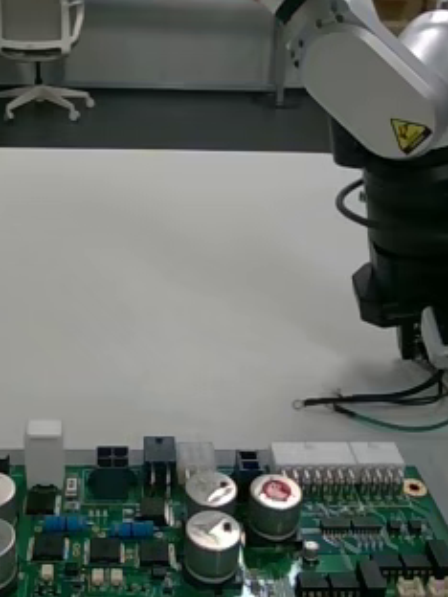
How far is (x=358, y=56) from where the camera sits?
0.491 meters

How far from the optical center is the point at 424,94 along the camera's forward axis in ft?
1.586

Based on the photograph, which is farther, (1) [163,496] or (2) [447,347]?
(2) [447,347]

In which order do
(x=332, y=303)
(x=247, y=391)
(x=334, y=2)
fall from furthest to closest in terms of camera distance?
(x=332, y=303) > (x=247, y=391) > (x=334, y=2)

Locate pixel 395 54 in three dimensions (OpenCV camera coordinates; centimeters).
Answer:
(11.0, -15.8, 48.9)

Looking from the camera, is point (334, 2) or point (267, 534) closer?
point (267, 534)

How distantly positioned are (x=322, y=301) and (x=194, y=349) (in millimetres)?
174

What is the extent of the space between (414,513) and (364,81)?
0.307m

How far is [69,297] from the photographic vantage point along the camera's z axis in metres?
0.753

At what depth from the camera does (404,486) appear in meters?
0.297

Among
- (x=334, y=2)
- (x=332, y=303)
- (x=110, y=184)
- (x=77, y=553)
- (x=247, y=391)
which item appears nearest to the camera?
(x=77, y=553)

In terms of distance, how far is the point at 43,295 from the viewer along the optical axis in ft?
2.454

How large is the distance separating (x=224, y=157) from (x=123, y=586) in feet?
3.499

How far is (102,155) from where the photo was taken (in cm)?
123.1

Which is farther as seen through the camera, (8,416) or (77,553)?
(8,416)

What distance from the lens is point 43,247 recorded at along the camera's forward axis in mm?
863

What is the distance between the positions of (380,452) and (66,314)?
46.9 cm

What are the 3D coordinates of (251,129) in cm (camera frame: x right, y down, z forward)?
(16.8, -105.0, 464.2)

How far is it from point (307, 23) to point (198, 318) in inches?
12.40

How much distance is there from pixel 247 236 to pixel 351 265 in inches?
5.34

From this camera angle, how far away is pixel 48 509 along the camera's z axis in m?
0.267

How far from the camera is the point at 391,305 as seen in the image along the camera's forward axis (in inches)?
24.22

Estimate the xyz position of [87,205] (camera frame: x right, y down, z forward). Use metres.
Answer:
(-0.186, -0.127, 1.007)
